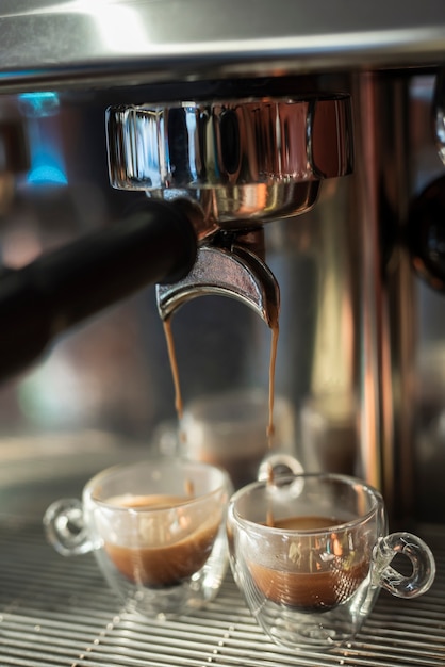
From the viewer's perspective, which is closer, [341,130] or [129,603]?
[341,130]

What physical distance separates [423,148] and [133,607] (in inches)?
12.0

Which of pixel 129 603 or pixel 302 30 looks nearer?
pixel 302 30

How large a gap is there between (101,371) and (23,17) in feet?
0.99

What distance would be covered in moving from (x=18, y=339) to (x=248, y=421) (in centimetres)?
33

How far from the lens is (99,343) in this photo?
1.94 ft

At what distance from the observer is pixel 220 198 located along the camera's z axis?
372 mm

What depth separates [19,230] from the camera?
590mm

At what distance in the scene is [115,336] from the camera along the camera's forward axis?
59 centimetres

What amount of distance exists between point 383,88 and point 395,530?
0.86 feet

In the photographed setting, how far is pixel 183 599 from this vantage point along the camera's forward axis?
0.50 meters

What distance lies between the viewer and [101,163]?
557mm

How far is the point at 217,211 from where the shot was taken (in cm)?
38

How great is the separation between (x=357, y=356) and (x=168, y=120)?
0.21m

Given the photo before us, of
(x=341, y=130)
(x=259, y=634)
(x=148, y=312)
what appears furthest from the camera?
(x=148, y=312)

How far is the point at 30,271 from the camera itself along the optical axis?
11.1 inches

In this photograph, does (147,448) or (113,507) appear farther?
(147,448)

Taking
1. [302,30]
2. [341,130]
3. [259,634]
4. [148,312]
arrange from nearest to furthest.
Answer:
[302,30]
[341,130]
[259,634]
[148,312]

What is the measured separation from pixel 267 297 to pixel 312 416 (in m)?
0.17

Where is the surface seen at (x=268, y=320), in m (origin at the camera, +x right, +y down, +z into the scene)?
(0.02, -0.01, 0.41)

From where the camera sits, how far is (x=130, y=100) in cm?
48

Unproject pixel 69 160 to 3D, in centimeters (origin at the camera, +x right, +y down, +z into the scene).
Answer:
(-10, -11, 56)

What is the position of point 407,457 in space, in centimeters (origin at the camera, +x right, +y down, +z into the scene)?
(11, 8, 54)
